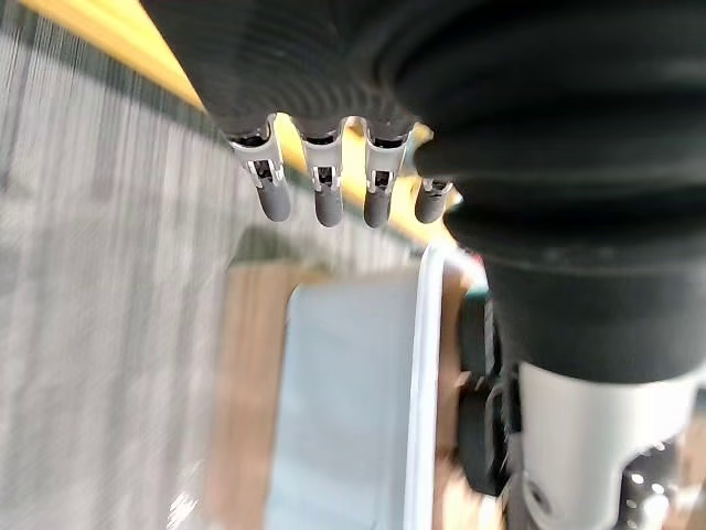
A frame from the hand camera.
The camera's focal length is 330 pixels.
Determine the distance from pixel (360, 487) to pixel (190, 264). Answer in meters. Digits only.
0.492
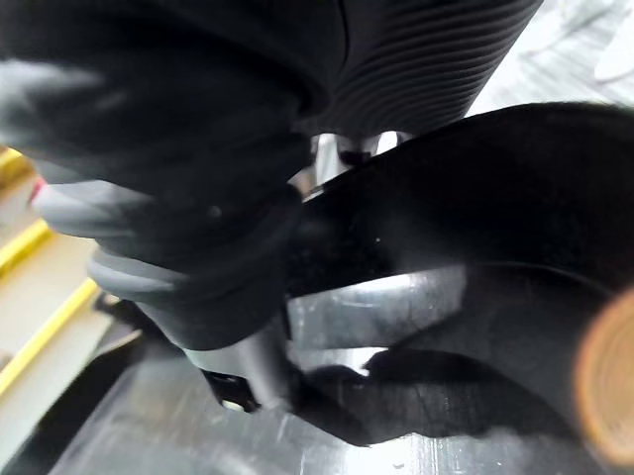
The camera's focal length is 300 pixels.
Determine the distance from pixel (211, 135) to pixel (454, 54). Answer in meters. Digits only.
0.056
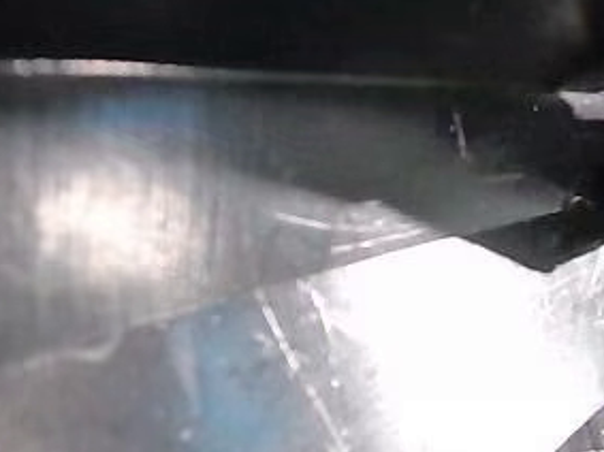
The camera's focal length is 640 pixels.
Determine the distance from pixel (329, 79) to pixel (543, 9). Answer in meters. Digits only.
0.029
